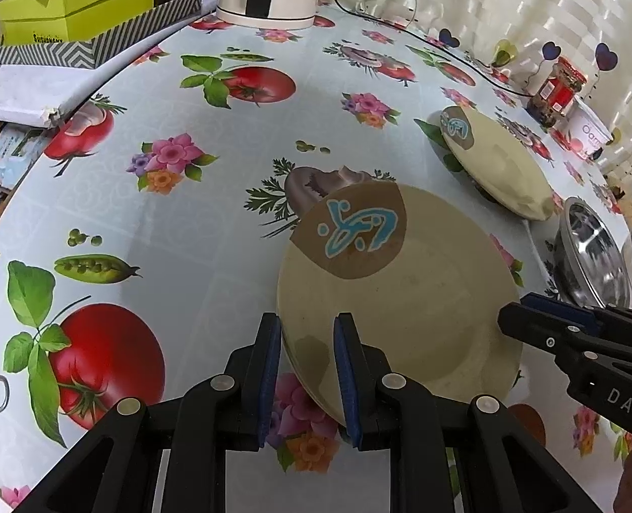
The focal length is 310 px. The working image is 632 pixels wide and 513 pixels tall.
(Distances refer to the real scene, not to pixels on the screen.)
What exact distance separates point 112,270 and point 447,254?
193 mm

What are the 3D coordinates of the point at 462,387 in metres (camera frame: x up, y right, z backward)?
(-0.070, 0.079, -0.142)

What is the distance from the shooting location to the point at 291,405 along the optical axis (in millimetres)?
133

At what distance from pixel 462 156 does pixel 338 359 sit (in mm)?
215

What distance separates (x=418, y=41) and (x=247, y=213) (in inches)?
19.60

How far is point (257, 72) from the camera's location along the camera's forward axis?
9.96 inches

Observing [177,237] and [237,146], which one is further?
[237,146]

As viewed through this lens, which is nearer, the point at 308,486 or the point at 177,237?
the point at 308,486

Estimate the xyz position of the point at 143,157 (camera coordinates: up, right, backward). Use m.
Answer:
(0.066, -0.115, -0.178)

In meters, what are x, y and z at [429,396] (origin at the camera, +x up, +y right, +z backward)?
(-0.037, 0.030, -0.071)

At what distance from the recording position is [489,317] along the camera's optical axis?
0.539 ft

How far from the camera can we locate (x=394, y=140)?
24.4 cm

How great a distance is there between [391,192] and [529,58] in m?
0.57

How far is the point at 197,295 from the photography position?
147 millimetres

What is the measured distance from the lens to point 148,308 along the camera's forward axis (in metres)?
0.14

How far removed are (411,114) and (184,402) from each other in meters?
0.30

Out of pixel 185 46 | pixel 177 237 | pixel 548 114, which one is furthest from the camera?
pixel 548 114

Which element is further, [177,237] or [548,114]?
[548,114]

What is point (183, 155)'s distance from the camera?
0.19 metres

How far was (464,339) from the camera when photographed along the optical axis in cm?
15.9

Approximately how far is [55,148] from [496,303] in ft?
1.07

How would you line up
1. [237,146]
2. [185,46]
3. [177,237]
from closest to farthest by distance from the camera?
[177,237] → [237,146] → [185,46]

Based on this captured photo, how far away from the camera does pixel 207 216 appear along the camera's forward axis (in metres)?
0.17
